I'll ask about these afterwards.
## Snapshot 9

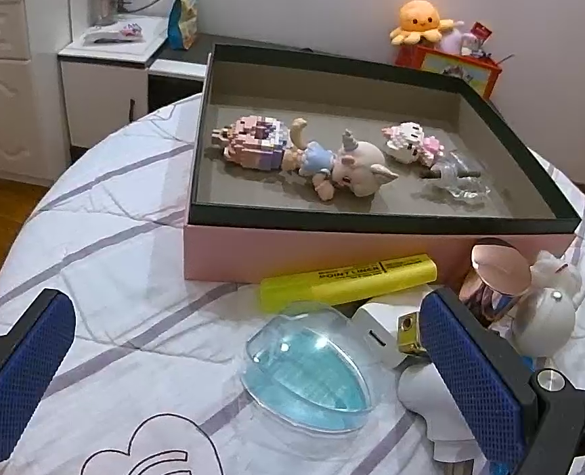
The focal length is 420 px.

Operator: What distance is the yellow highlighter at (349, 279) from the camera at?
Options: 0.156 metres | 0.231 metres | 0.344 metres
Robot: 0.231 metres
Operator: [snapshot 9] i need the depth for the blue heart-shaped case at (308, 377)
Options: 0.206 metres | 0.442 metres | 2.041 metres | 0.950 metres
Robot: 0.206 metres
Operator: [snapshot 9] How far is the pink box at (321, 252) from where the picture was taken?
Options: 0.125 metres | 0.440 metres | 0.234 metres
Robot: 0.234 metres
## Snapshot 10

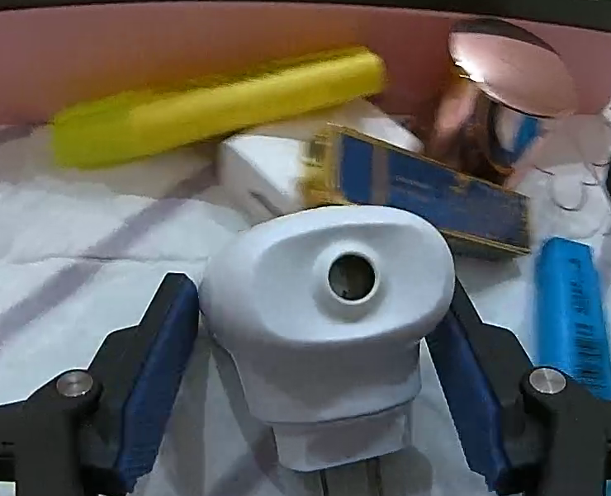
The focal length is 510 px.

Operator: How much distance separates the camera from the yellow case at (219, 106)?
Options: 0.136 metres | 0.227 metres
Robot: 0.136 metres
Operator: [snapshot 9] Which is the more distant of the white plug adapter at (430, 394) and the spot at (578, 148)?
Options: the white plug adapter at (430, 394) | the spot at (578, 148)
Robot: the spot at (578, 148)
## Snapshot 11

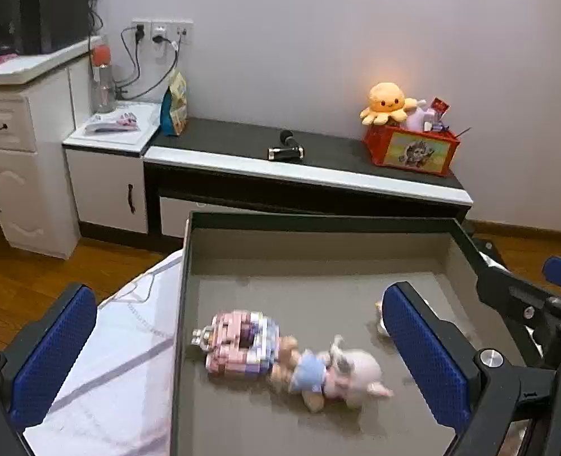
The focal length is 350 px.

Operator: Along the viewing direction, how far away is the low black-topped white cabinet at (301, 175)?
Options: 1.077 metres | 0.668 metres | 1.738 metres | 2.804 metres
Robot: 1.077 metres
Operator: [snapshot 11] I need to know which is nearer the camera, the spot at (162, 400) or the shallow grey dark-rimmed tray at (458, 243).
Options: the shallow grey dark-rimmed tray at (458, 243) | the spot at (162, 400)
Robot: the spot at (162, 400)
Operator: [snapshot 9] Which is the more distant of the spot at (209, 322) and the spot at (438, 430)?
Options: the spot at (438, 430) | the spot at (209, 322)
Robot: the spot at (209, 322)
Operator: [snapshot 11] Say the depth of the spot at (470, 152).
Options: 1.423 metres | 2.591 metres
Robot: 1.423 metres
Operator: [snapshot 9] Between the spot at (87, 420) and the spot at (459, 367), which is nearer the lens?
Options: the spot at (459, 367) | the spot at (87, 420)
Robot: the spot at (459, 367)
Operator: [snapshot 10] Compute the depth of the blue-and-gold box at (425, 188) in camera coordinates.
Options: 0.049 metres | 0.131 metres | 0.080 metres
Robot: 0.131 metres
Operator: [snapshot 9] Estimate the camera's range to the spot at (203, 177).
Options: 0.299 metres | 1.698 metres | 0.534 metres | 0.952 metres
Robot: 0.299 metres
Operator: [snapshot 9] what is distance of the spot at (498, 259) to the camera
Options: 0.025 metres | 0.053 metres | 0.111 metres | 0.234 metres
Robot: 0.234 metres
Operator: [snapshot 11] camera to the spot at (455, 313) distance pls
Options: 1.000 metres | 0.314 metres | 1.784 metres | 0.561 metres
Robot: 0.314 metres
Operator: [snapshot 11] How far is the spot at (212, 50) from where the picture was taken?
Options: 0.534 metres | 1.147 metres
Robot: 1.147 metres
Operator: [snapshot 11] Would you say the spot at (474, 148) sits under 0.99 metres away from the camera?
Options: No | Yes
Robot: No
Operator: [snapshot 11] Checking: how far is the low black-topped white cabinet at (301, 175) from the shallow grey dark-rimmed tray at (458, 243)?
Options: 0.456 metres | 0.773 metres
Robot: 0.773 metres
